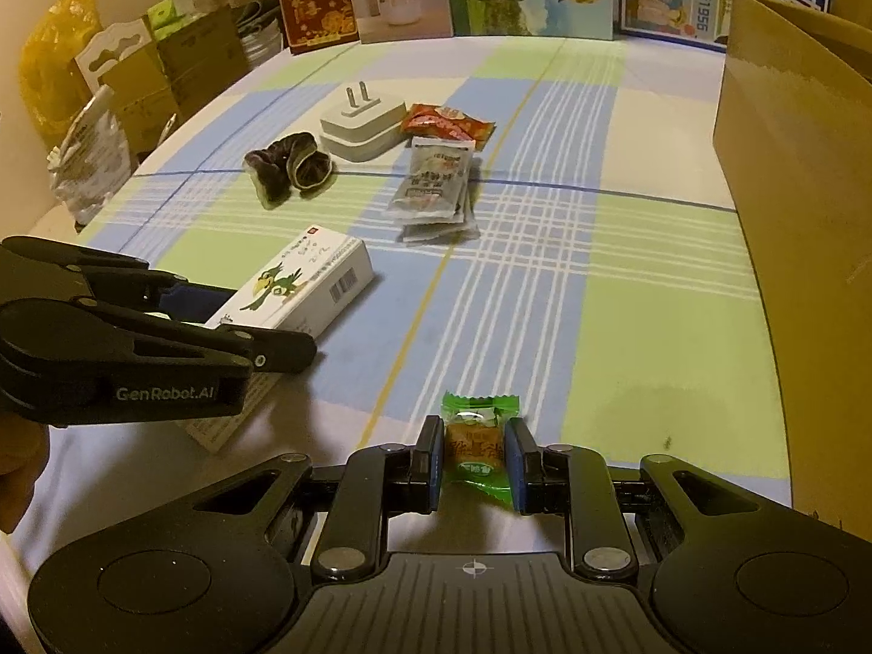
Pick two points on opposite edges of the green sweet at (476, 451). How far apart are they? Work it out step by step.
Real size ≈ 3.0 cm
Edges: (473, 486), (481, 397)
Size in the image = √((481 - 473)² + (486 - 397)²) = 89 px
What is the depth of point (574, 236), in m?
0.245
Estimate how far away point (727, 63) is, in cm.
24.3
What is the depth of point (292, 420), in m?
0.187
